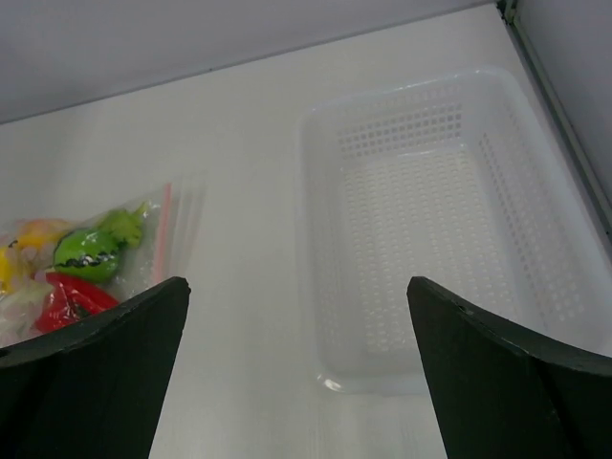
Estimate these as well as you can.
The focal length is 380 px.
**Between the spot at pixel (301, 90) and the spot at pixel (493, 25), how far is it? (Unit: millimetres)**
330 millimetres

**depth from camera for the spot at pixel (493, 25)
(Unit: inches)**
23.8 inches

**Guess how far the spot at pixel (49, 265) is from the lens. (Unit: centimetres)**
50.9 centimetres

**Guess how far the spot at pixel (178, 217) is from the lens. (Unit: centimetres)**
58.8 centimetres

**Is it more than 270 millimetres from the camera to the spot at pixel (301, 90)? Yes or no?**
Yes

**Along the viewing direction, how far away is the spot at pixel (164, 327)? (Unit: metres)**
0.123 metres

